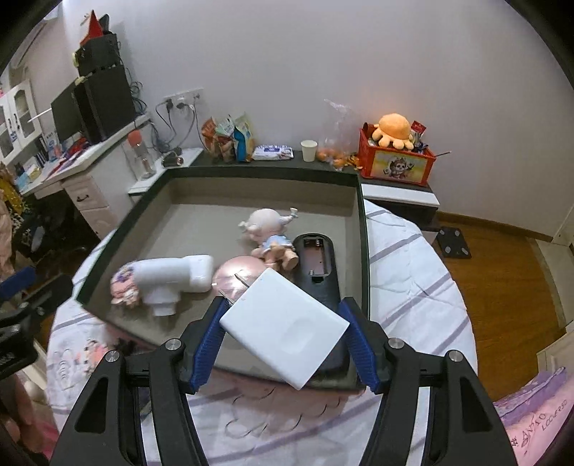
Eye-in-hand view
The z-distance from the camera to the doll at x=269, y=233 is 0.232 m.
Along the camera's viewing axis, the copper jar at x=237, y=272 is 0.172 m out.
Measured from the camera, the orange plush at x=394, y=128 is 0.732 m away.
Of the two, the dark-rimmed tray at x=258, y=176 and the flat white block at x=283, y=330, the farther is the dark-rimmed tray.
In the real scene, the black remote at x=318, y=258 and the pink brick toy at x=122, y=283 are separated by 0.221 m, point to point.
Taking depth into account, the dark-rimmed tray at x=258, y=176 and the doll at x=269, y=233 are 0.096 m apart.
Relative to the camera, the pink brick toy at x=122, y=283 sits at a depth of 0.199 m.
